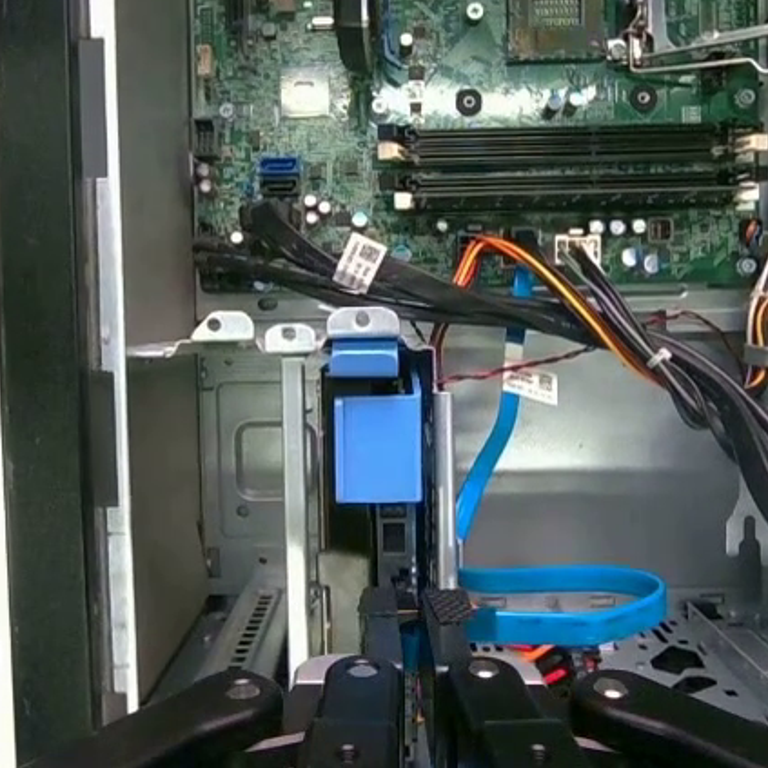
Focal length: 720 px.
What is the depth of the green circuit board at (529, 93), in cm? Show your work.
True span ≈ 24.5 cm
Edges: (195, 93), (759, 93)
Span in the image = 759 - 195 = 564 px
Depth = focal length * true span / span in the image = 720 * 24.5 / 564 = 31.3 cm
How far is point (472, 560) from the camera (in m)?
0.34
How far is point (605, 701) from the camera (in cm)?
10.4
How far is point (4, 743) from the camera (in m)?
0.17
